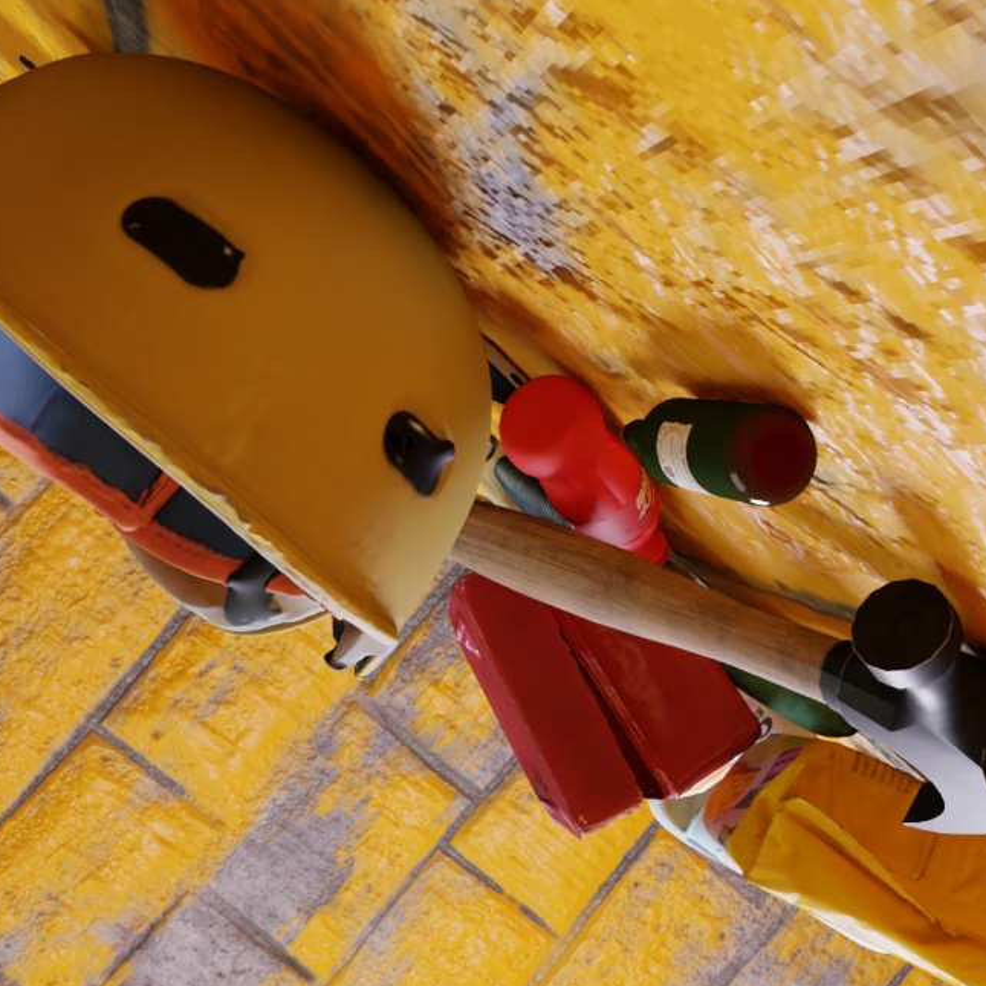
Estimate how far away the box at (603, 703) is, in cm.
64.8
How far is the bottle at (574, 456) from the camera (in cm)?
52.6
